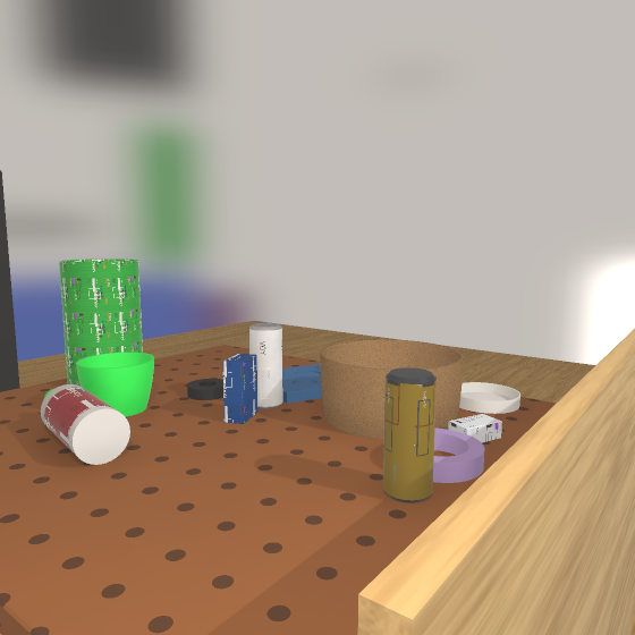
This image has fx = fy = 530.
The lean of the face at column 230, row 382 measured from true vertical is 0°.
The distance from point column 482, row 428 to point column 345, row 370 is 0.199 metres.
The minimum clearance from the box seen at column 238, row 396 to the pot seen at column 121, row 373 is 0.131 metres.
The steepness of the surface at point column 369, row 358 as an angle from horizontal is 88°.
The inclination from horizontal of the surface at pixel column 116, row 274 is 90°.
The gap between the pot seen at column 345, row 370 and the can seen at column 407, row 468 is 0.121 metres.
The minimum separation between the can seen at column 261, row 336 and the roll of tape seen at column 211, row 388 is 0.061 metres.
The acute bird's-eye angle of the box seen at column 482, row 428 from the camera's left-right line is 29°.
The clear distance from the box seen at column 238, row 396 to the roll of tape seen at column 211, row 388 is 0.076 metres.
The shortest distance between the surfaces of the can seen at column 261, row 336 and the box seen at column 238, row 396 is 0.013 metres.
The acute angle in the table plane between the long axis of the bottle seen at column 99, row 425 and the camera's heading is 41°.
